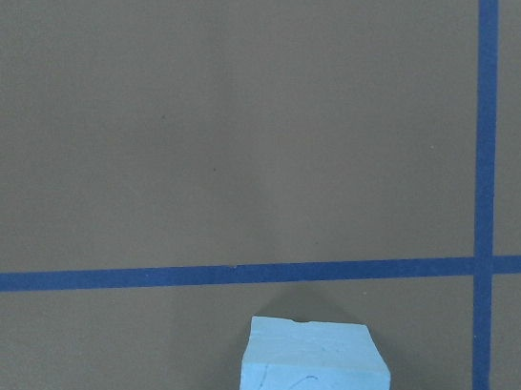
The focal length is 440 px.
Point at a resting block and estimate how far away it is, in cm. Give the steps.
Pixel: (315, 385)
Edge pixels: (241, 379), (389, 382)
Size in pixels = sqrt((389 - 241)^2 + (382 - 379)^2) = 148 px
True size: about 6.0 cm
Depth = focal length * true size / size in pixels = 440 * 6.0 / 148 = 17.8 cm
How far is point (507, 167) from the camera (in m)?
0.231
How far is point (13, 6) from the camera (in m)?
0.214
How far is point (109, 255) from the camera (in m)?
0.229
